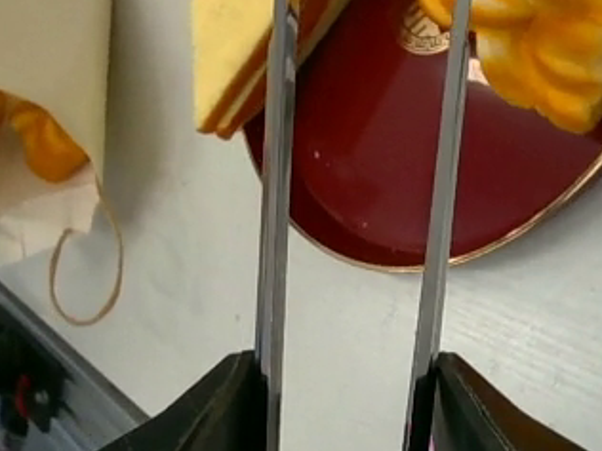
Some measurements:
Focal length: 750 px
Point [376, 326] has a depth from the camera of 41.6 centimetres.
The distance from the camera to point [578, 25] comes out to 28.3 centimetres.
Point [77, 351] appears at a camera distance of 71.1 centimetres.
Of point [389, 179] and point [120, 373], the more remote from the camera is point [120, 373].
In this image, the depth of point [458, 202] is roughly 37.2 centimetres.
